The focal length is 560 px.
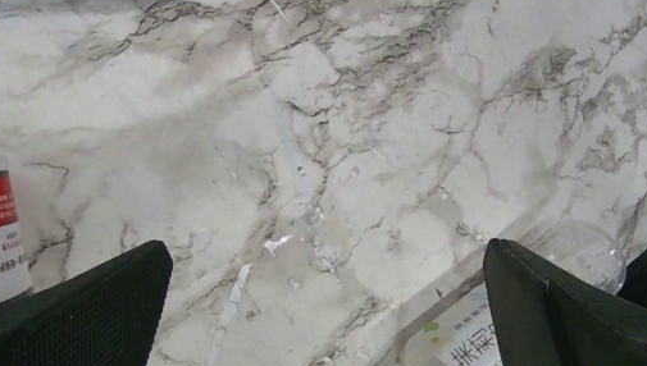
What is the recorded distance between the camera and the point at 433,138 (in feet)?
1.215

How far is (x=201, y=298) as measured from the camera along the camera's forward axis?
11.12 inches

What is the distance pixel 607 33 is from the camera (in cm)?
49.1

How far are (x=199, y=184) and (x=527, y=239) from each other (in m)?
0.265

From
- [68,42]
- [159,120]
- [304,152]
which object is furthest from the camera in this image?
[304,152]

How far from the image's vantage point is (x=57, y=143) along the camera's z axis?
248 mm

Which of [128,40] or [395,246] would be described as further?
[395,246]

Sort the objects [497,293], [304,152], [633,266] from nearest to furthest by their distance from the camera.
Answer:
[497,293] → [304,152] → [633,266]

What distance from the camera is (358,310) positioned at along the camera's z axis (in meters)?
0.335

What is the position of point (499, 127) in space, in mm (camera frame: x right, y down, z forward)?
(131, -41, 408)

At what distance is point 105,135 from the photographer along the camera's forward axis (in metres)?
0.259

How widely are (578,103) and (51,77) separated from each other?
0.401 meters

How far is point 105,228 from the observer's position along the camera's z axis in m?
0.259

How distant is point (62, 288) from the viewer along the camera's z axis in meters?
0.107

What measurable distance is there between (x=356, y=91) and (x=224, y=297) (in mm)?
143

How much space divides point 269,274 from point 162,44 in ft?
0.429

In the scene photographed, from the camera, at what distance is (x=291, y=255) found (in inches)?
12.24

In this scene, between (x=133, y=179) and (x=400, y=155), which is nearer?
(x=133, y=179)

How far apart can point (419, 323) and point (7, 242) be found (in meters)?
0.250

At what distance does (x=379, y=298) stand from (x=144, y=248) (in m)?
0.229

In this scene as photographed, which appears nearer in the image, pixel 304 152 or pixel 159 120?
pixel 159 120

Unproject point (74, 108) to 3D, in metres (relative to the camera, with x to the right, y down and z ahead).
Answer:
(-0.111, -0.033, 0.253)

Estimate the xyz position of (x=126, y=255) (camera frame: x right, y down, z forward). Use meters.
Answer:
(-0.045, 0.017, 0.129)
